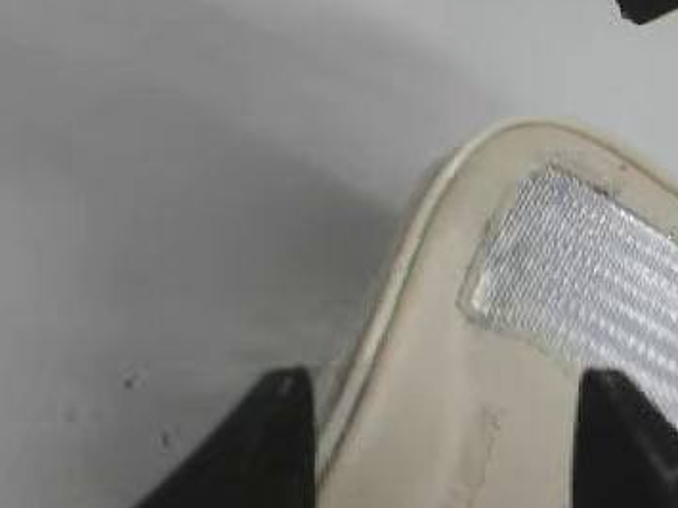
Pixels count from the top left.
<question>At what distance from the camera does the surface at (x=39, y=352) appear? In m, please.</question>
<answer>0.314 m.</answer>
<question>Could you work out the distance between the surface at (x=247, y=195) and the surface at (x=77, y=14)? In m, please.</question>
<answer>0.099 m.</answer>
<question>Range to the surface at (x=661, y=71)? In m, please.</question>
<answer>0.400 m.</answer>
